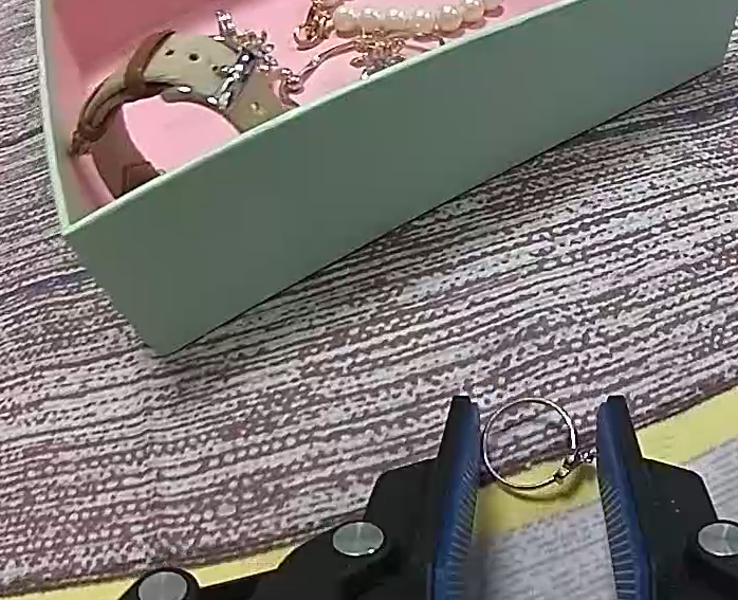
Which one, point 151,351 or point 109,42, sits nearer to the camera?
point 151,351

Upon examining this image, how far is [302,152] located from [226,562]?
8.5 cm

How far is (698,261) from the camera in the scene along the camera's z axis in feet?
0.476

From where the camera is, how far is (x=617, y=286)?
0.480ft

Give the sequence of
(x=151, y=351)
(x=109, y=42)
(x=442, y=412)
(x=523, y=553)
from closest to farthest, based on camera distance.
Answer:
(x=523, y=553) → (x=442, y=412) → (x=151, y=351) → (x=109, y=42)

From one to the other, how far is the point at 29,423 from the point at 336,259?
0.092m

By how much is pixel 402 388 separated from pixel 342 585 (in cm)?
6.7

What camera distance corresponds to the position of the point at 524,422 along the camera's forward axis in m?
0.132

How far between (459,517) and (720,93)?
16.6cm

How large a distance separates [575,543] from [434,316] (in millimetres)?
60

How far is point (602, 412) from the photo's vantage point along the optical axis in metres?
0.111

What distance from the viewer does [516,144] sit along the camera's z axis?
0.538ft

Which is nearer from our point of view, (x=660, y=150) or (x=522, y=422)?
(x=522, y=422)

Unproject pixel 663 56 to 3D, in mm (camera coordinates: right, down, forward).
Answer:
(84, -71, 166)

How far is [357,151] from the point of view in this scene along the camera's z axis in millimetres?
139

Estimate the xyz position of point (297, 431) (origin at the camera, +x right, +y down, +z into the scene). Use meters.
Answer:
(-0.016, 0.028, 0.138)

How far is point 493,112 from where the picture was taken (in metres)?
0.150

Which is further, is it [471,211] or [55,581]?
[471,211]

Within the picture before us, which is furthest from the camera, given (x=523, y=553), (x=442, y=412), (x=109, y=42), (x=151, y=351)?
(x=109, y=42)

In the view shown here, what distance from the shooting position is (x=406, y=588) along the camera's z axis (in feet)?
0.255

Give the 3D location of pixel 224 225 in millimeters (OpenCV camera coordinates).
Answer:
(-31, -15, 135)

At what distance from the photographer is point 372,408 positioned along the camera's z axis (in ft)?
0.458

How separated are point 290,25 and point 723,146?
0.157 m
